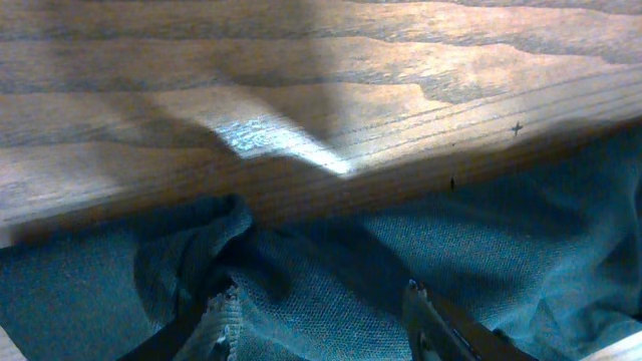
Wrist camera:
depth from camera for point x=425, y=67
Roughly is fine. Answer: 12 cm from the camera.
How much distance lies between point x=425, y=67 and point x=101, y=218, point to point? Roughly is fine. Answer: My estimate is 13 cm.
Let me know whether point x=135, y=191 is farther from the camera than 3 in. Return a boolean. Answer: True
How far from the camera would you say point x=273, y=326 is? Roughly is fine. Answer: That's 11 cm.
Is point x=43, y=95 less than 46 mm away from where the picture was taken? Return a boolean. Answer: False
